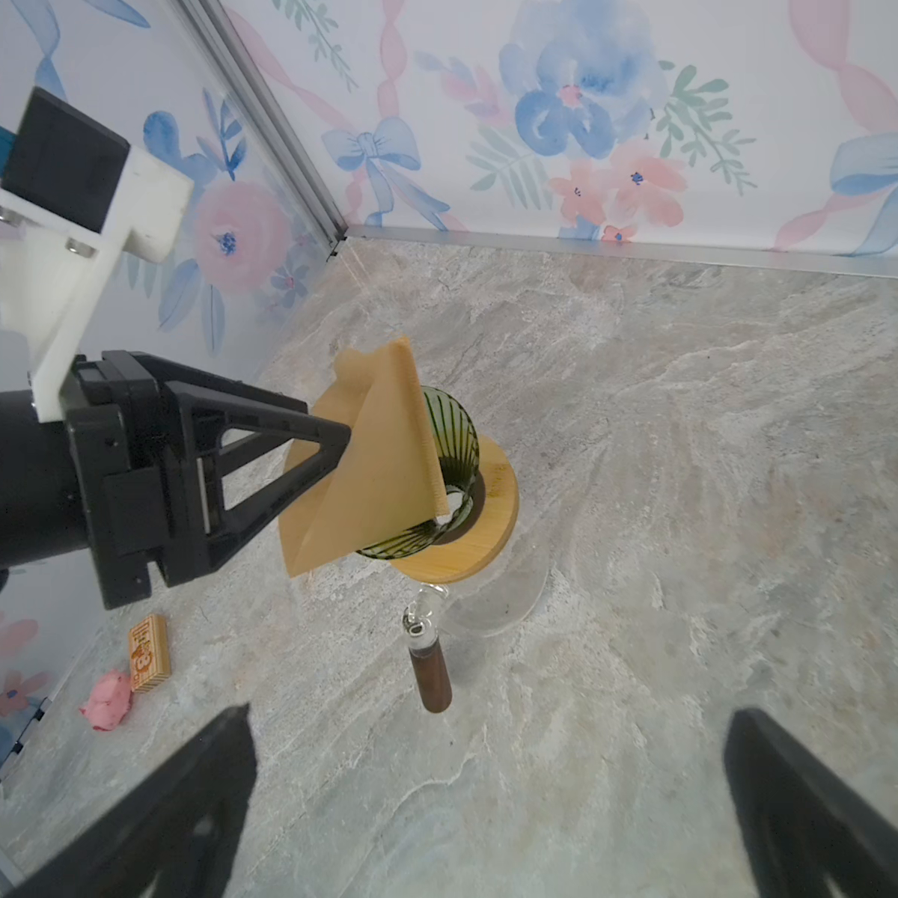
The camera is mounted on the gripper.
1. How much farther forward along the gripper's axis is the round wooden collar seen at column 487, row 528 than the fingertips in centimetres? A rough figure will do.
20
